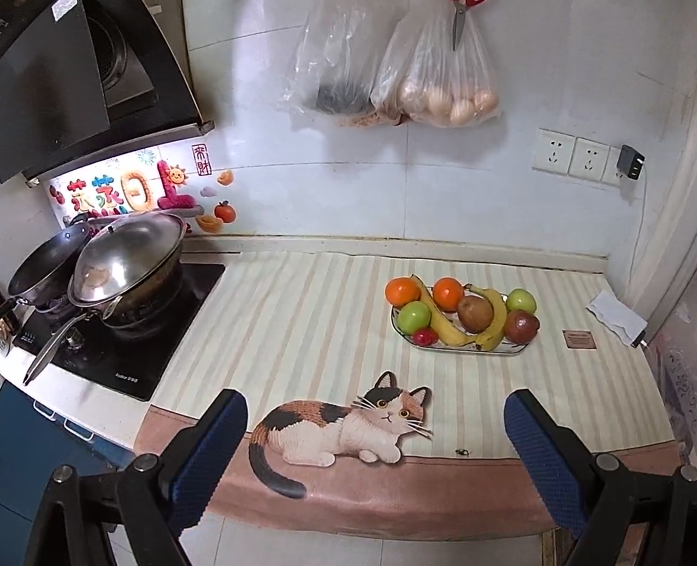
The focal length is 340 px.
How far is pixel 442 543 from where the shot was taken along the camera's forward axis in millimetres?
867

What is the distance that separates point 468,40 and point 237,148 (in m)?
0.521

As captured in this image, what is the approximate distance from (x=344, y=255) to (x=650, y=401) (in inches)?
30.12

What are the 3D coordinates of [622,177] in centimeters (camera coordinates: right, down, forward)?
(61.3, -24.9, 54.2)

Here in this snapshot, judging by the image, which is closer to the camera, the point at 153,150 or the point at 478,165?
the point at 478,165

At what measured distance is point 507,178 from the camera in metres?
0.627

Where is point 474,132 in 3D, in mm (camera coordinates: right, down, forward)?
(241, -299, 579)

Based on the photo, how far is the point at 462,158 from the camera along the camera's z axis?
62.1cm

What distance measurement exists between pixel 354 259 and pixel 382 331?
0.233m

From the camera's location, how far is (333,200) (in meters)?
0.739

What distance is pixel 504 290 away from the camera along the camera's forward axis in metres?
0.684

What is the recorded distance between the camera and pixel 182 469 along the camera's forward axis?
0.231ft

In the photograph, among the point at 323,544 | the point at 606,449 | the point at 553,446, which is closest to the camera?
the point at 553,446

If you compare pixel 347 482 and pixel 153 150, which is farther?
pixel 153 150

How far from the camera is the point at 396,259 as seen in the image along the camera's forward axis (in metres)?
0.789

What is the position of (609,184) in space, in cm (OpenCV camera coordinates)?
(58.1, -23.2, 56.3)

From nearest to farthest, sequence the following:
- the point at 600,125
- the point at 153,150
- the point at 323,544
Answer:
the point at 600,125 → the point at 153,150 → the point at 323,544

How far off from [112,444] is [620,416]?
0.952 meters

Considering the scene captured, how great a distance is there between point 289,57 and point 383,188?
344 mm

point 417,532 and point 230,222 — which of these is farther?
point 230,222

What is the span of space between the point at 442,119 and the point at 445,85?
0.210 feet

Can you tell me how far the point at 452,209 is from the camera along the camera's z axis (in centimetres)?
70.4

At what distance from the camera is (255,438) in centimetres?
46.9
